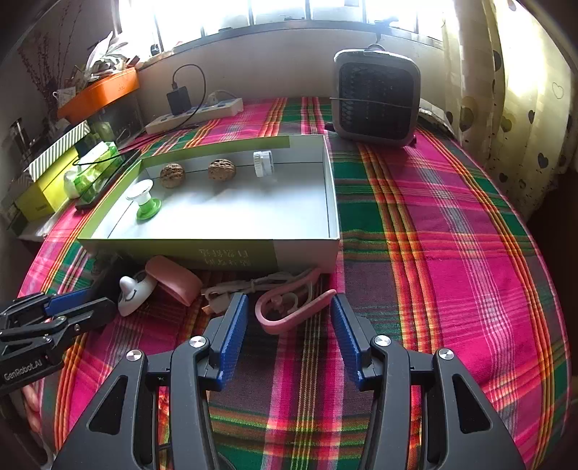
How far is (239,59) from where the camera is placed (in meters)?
0.413

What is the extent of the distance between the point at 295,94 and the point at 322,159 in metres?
0.377

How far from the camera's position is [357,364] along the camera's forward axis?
69 mm

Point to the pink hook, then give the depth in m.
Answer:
(290, 318), 0.119 m

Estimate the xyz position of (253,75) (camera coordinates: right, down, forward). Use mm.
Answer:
(-86, -426, 448)

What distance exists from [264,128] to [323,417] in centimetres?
37.8

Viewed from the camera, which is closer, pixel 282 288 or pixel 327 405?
pixel 327 405

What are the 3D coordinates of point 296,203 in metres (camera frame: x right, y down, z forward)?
(0.008, -0.035, 0.196)

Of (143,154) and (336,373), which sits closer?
(336,373)

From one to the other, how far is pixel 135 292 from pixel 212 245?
67mm

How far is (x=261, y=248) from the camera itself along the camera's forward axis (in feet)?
0.426

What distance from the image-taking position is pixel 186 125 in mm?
420

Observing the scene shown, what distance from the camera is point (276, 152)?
0.758 ft

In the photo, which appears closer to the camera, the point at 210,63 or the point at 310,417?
the point at 310,417

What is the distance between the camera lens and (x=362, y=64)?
0.624ft

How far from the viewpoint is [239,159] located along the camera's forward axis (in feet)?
0.785

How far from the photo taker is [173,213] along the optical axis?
204 millimetres
